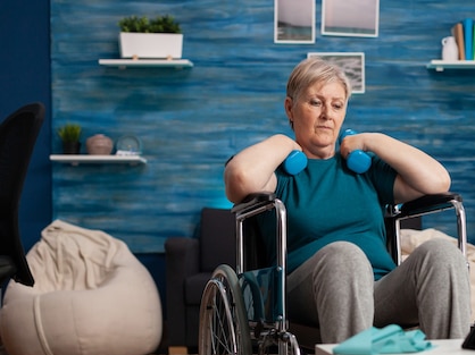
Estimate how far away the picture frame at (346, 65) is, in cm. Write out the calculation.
Edge pixels: (306, 56), (365, 56)
Real span ≈ 32.7 cm
Apparent span = 365 − 306 = 59 px
Focal length ≈ 960 px
Depth = focal length × real span ÷ apparent span = 960 × 32.7 ÷ 59 = 532.1 cm
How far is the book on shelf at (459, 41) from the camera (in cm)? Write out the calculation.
Edge pixels: (457, 22), (460, 60)
Real span ≈ 20.8 cm
Apparent span = √((460 − 457)² + (60 − 22)²) = 38 px
Depth = focal length × real span ÷ apparent span = 960 × 20.8 ÷ 38 = 525.5 cm
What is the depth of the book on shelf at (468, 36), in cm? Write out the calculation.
Edge pixels: (467, 18), (471, 60)
Real span ≈ 23.2 cm
Apparent span = √((471 − 467)² + (60 − 18)²) = 42 px
Depth = focal length × real span ÷ apparent span = 960 × 23.2 ÷ 42 = 530.3 cm
